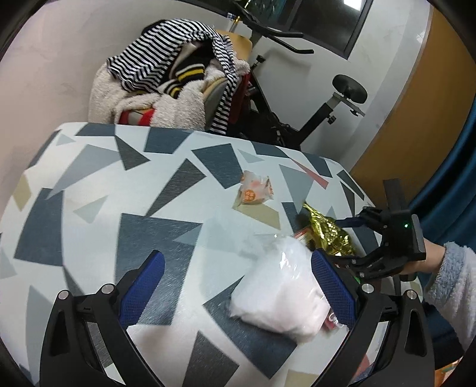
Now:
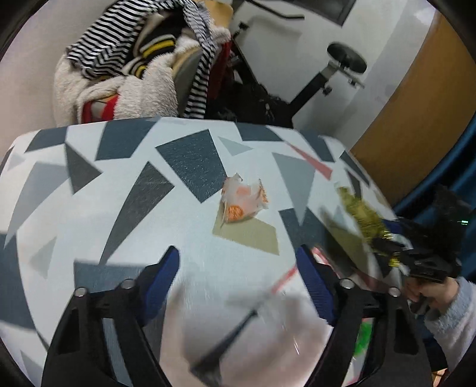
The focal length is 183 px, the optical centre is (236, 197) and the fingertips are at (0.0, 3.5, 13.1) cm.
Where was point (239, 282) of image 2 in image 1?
[250, 241]
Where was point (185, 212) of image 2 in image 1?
[213, 193]
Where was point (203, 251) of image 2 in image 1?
[225, 218]
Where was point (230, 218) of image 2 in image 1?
[246, 199]
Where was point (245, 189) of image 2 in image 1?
[258, 180]
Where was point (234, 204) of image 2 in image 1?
[249, 189]
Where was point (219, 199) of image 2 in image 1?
[238, 188]
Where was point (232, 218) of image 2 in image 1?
[247, 200]
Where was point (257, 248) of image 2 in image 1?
[264, 222]
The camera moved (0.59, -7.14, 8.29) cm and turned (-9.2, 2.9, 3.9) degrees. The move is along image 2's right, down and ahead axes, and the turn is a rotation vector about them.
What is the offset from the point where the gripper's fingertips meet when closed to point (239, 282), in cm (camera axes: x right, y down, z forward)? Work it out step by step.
In image 1: (250, 241)
Lens distortion: too large to triangulate
Estimated depth ≈ 18.6 cm
Right of the camera ≈ 0.3 cm
Down from the camera ≈ 9.3 cm
From the fingertips = (right, down, depth) - fingertips = (0.3, 9.3, 18.6) - (0.0, 3.5, 13.1) = (0.3, 5.8, 5.5) cm
Would closing now pinch that exact spot? no
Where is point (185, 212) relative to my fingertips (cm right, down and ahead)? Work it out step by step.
In image 1: (213, 193)
Lens distortion: small
With the camera's turn undone = (213, 193) rotated by (9.2, -2.9, -3.9) degrees = (202, 165)
Disparity in y = 165 - 212 = -47 px
Pixels from centre = 165 - 197 = -32 px
Depth = (focal length * move down - pixels from centre * move ahead) / disparity = (183 * (-7.14) - (-32) * 8.29) / (-47) = (-1306.62 - (-265.28)) / (-47) = -1041.34 / (-47) = 22.2 cm
Right of the camera = (x - centre x) * depth / focal length = (185 - 236) * 22.2 / 183 = -6.2 cm
Down from the camera = (y - centre y) * depth / focal length = (212 - 197) * 22.2 / 183 = 1.8 cm
From the fingertips = (right, down, depth) - fingertips = (-6.2, 1.8, 22.2) - (0.0, 3.5, 13.1) = (-6.2, -1.7, 9.1) cm
Would closing now pinch that exact spot? no
